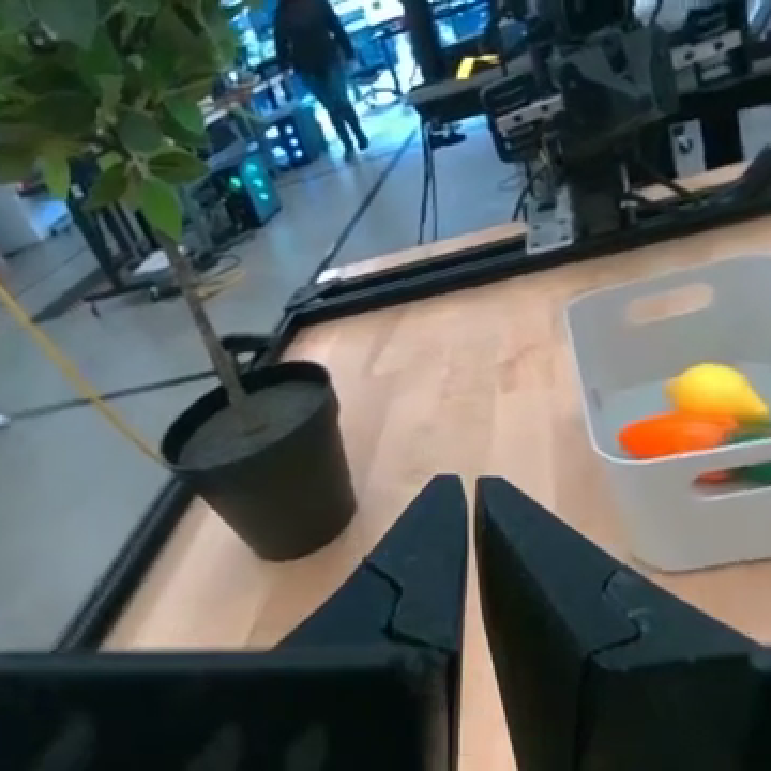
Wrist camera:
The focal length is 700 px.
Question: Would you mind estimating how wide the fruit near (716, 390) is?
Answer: ~0.053 m

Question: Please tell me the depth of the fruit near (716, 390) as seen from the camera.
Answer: ~0.412 m

